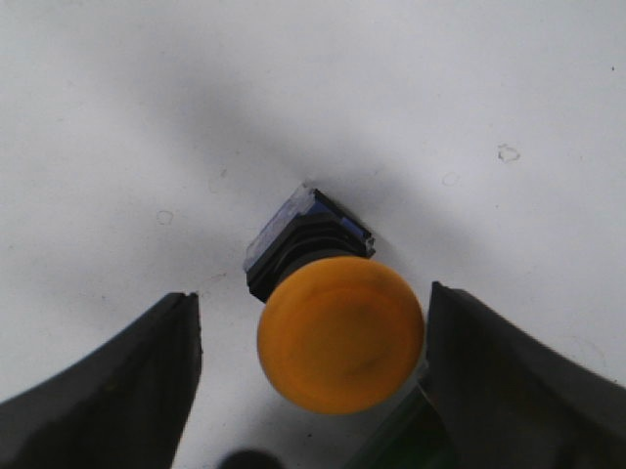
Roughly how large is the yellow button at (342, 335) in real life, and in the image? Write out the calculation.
True span ~ 3.8 cm
Edge pixels: (258, 335), (423, 335)
Span in pixels = 423 - 258 = 165 px
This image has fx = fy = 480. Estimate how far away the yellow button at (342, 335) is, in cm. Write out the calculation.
Distance from the camera = focal length * true span / span in pixels = 480 * 3.8 / 165 = 11.1 cm
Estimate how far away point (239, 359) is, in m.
0.189
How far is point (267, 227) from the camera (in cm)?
17.2
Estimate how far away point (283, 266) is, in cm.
13.9
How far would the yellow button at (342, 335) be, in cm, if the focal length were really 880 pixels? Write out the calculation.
Distance from the camera = focal length * true span / span in pixels = 880 * 3.8 / 165 = 20.3 cm
